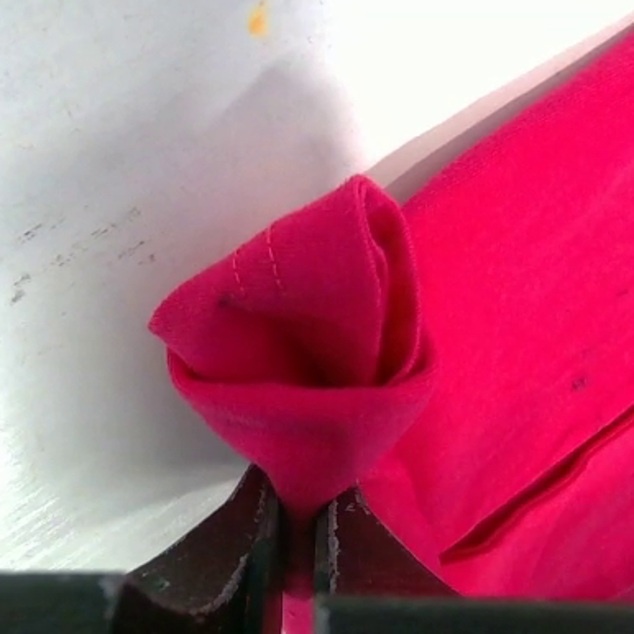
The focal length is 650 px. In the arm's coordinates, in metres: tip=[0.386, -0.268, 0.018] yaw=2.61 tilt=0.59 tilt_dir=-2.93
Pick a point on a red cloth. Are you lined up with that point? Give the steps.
Red cloth: at (572, 365)
Where the gripper would land: (300, 456)
Gap right in the image ≈ 0.081 m
Gap up in the image ≈ 0.009 m
Image right, in the arm's axes = (cos(yaw), sin(yaw)) = (cos(2.61), sin(2.61)) = (-0.862, 0.507)
Image up, in the arm's axes = (-sin(yaw), cos(yaw)) = (-0.507, -0.862)
Move = gap right × image right + gap up × image up = 0.081 × (-0.862, 0.507) + 0.009 × (-0.507, -0.862) = (-0.074, 0.033) m
Goal = tip + move = (0.386, -0.268) + (-0.074, 0.033) = (0.312, -0.235) m
Distance to move = √((-0.074)² + 0.033²) = 0.081 m
Lined up (within 0.02 m)? 0.081 ≥ 0.02, so no
